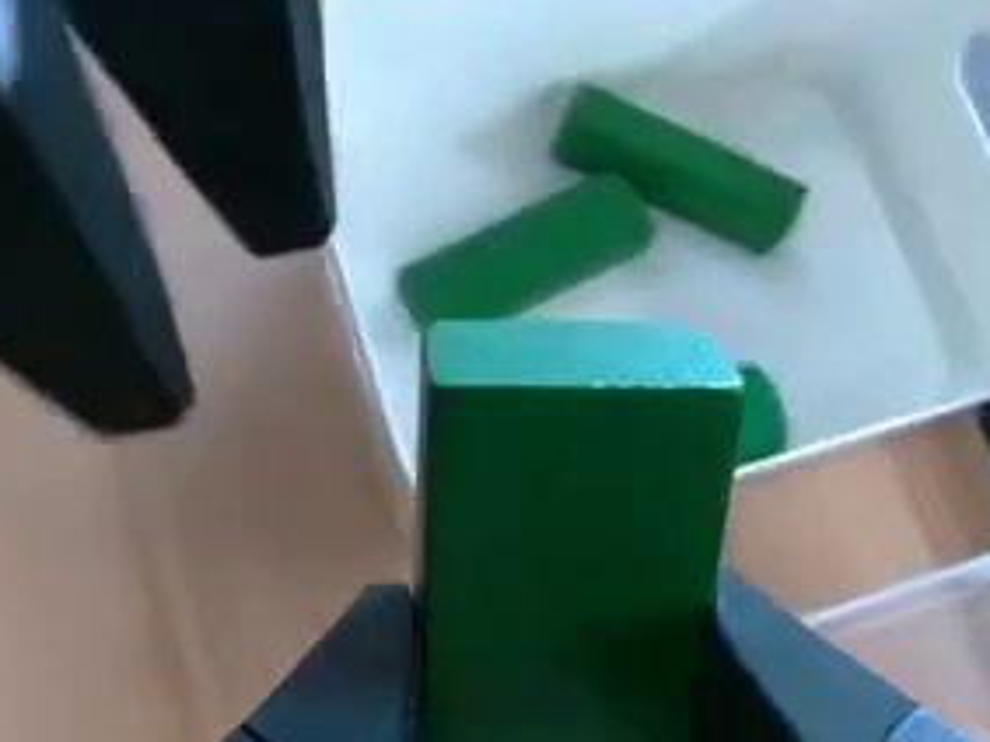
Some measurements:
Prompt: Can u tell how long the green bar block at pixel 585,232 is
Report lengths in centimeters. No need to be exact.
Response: Approximately 8 centimeters

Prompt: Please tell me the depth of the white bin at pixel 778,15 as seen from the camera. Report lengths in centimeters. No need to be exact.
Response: Approximately 35 centimeters

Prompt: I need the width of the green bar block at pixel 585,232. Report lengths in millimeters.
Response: Approximately 26 millimeters

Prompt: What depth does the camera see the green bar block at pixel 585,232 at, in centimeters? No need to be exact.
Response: Approximately 33 centimeters

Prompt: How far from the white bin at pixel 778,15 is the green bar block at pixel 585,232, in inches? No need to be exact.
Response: Approximately 4 inches

